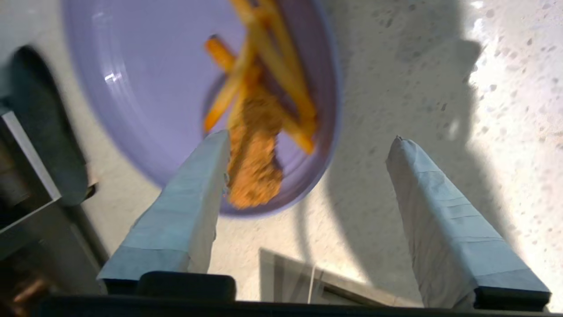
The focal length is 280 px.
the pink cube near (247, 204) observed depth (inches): pink cube not found
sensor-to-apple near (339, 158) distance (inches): no apple visible
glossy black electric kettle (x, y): not in this picture
